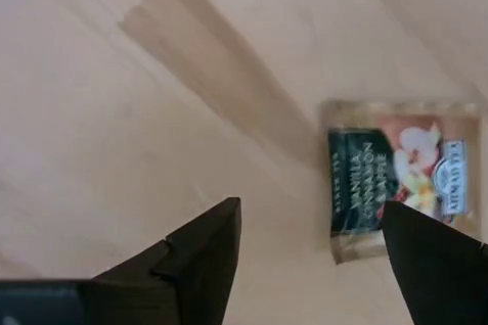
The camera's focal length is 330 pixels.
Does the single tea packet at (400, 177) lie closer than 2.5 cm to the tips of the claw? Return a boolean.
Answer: False
